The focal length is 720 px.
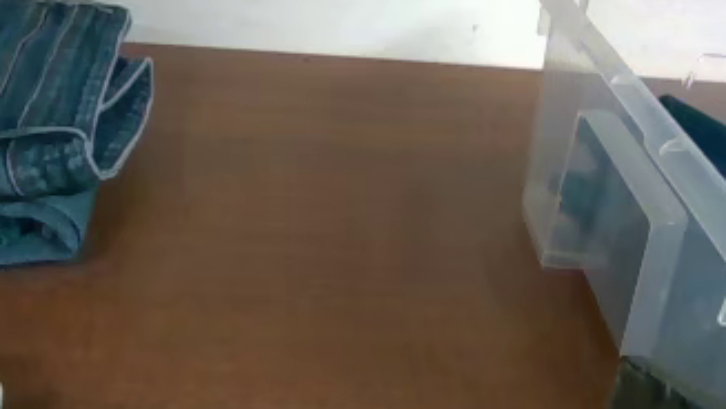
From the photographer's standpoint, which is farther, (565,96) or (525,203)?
(525,203)

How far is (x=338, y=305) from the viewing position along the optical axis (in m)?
0.366

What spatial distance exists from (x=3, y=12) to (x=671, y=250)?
428 millimetres

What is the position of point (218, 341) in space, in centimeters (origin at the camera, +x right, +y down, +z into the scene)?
(-6.8, 6.3, 33.5)

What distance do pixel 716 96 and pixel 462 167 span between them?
5.99 inches

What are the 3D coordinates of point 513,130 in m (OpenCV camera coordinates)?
(0.108, -0.055, 0.542)

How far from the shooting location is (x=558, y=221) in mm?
404

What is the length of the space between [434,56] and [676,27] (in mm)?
234

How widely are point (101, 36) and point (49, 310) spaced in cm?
19.3

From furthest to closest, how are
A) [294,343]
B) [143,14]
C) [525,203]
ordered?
[143,14] → [525,203] → [294,343]

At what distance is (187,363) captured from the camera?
32.1 cm

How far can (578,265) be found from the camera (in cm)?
40.6

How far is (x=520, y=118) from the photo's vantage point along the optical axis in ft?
1.828

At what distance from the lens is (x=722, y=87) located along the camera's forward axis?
1.475 ft

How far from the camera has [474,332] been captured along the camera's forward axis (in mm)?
363

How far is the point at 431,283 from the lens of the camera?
389mm

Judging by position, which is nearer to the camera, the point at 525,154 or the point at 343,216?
the point at 343,216

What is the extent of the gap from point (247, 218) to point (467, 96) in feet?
0.795

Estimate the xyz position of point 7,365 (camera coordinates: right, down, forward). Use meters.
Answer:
(-0.156, 0.071, 0.305)

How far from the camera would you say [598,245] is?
376mm

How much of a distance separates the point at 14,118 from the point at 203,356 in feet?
0.519

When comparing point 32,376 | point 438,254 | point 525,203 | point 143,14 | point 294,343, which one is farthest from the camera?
point 143,14

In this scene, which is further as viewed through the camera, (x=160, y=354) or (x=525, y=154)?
(x=525, y=154)
